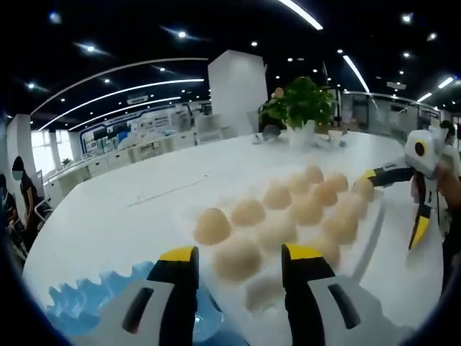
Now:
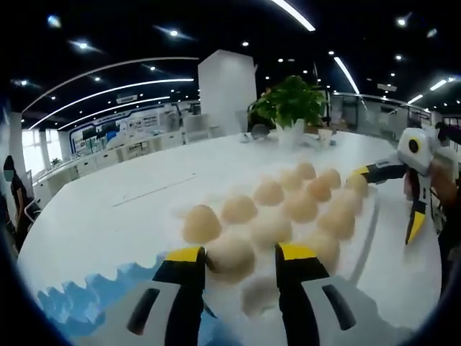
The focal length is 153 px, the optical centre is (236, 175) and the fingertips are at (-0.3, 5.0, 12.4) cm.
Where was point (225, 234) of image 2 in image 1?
[234, 236]
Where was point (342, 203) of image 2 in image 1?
[348, 207]
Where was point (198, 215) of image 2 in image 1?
[209, 218]
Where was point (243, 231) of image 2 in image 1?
[251, 234]
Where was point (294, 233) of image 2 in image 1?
[298, 236]
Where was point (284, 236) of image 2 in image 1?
[289, 238]
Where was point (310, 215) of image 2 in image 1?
[315, 218]
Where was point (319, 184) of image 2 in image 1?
[326, 188]
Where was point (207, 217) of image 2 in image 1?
[217, 220]
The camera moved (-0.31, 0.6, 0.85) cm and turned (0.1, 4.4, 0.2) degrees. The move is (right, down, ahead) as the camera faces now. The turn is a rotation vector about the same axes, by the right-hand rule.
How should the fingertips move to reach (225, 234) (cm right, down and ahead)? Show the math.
Match in image 1: (234, 236)
Lens distortion: small
Corrected for the turn = (234, 236) rotated by (-0.1, -4.4, -0.2) degrees = (222, 237)
Disparity in x = 222 - 225 = -3 px, too small to triangulate
Estimated depth ≈ 14.6 cm
Right of the camera ≈ -1.1 cm
Down from the camera ≈ 5.9 cm
Offset = (right, down, depth) - fingertips = (-1.1, 5.9, 14.6) - (-0.3, 5.0, 12.4) = (-0.8, 0.9, 2.2) cm
Would closing now pinch that exact spot? no
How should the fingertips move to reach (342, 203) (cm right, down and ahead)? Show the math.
Match in image 1: (348, 207)
Lens distortion: too large to triangulate
Estimated depth ≈ 14.1 cm
Right of the camera ≈ 11.9 cm
Down from the camera ≈ 3.1 cm
Offset = (right, down, depth) - fingertips = (11.9, 3.1, 14.1) - (-0.3, 5.0, 12.4) = (12.2, -1.9, 1.7) cm
Would closing now pinch that exact spot? no
